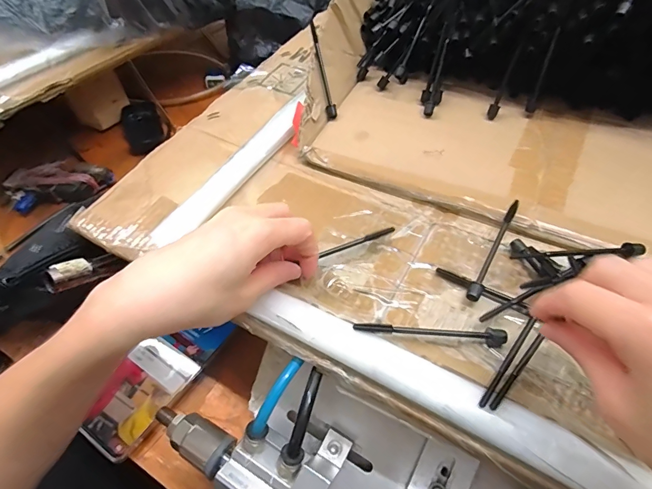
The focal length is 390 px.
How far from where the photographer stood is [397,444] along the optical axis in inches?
11.69

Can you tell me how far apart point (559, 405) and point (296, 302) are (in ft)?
0.572

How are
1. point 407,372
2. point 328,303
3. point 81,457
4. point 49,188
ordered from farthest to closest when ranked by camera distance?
point 49,188
point 81,457
point 328,303
point 407,372

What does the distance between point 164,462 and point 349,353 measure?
0.220 m

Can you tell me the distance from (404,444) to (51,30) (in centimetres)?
58.4

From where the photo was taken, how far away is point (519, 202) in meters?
0.318

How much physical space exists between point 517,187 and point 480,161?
0.043 meters

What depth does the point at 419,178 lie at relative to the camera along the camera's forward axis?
348 mm

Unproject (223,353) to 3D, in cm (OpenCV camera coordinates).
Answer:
(-10.4, 11.0, 39.4)

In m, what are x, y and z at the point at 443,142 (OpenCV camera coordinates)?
(0.111, -0.097, 0.371)

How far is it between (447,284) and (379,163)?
0.135 metres

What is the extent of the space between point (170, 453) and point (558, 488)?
30.3 centimetres

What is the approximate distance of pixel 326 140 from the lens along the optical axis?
38.4 cm

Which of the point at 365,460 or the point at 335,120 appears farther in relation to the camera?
the point at 335,120

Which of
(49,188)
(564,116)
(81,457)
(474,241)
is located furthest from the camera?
(49,188)

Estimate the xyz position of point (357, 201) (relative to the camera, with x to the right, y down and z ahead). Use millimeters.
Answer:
(28, -39, 347)

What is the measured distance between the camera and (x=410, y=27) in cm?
39.2

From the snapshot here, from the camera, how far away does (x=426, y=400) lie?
0.232 m

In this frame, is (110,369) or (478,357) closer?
(110,369)

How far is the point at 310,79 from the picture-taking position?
0.393 meters

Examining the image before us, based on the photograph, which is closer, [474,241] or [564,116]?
[474,241]

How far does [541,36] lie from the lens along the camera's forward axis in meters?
0.344

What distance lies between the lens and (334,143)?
0.380 metres
